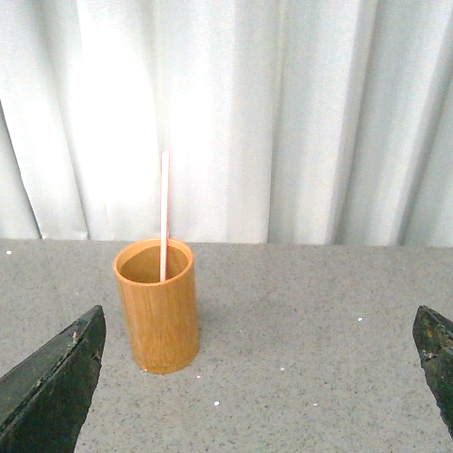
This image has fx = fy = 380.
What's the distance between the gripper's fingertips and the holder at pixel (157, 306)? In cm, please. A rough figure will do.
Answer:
28
